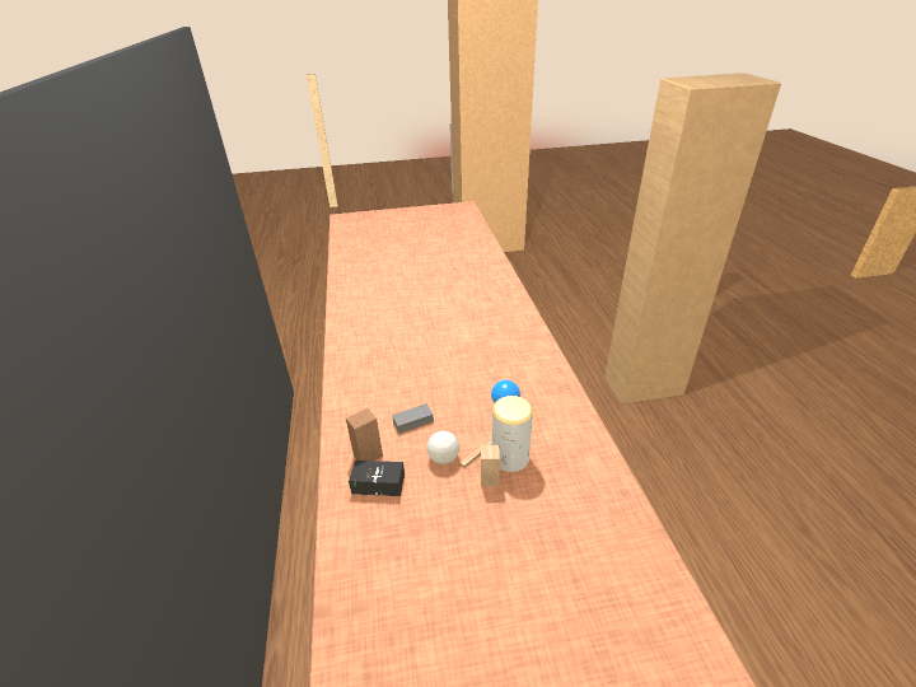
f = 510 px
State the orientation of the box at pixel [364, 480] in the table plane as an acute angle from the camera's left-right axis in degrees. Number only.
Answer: 4
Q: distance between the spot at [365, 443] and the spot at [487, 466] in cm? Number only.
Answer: 21.2
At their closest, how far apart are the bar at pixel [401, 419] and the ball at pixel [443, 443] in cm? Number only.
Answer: 6.4
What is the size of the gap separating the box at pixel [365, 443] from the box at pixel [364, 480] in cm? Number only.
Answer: 1.1
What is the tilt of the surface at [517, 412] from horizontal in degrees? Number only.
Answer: 1
